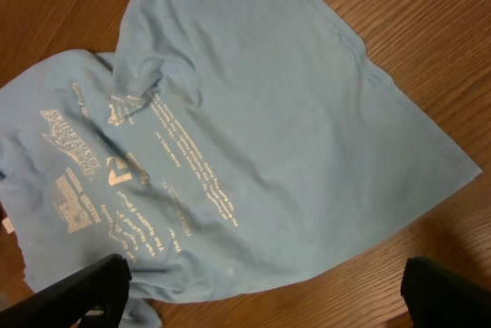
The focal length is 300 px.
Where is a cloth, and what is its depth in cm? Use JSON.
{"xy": [220, 151], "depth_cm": 36.9}
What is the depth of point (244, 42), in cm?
33.4
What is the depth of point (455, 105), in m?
0.282
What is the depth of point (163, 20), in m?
0.361
